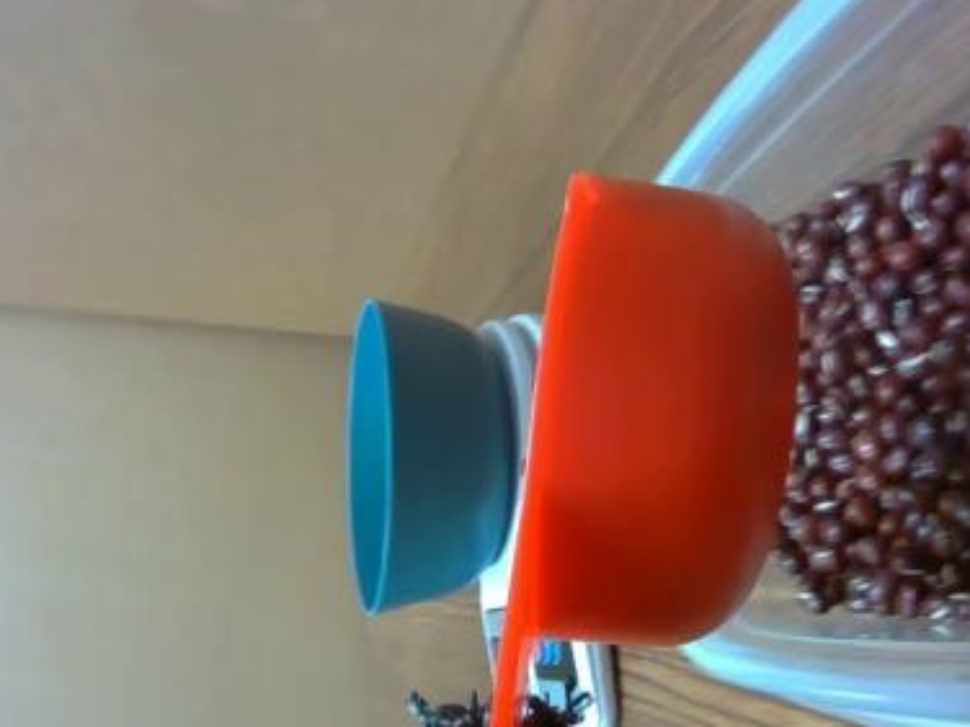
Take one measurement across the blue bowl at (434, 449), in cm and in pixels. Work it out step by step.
Actual size ≈ 13.9 cm
Edge pixels: (433, 315), (433, 596)
Apparent size = 596 - 315 = 281 px
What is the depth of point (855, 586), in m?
0.175
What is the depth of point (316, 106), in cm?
63.5
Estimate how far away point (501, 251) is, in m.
0.581
